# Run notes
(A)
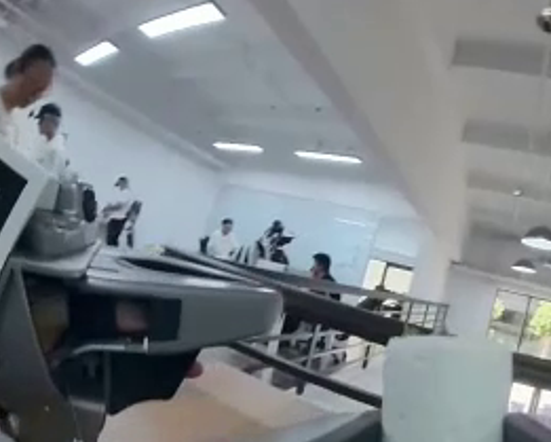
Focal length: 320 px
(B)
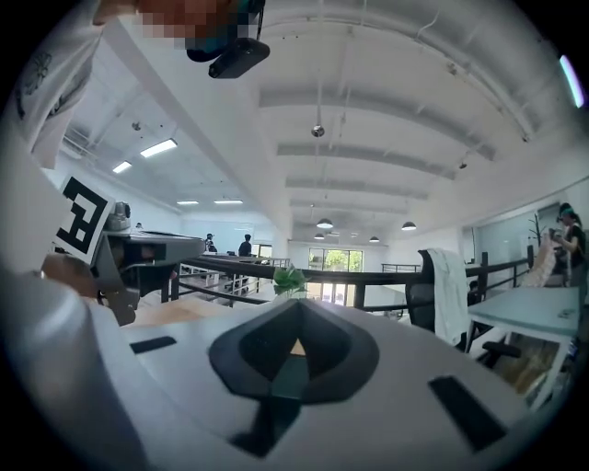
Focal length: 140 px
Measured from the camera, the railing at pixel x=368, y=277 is 78 centimeters away.
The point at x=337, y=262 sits 642 centimeters from the camera.
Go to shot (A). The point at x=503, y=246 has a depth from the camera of 538 centimeters.
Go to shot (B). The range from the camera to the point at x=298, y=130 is 265 centimeters.
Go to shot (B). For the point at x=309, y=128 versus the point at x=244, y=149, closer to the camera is the point at x=244, y=149.
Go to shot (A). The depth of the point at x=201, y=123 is 795 centimeters.
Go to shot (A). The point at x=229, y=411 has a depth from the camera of 70 centimeters.
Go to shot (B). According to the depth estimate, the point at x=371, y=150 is 299 centimeters from the camera.
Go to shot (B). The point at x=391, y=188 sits 438 centimeters from the camera.
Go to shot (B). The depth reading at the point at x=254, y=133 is 225 centimeters.
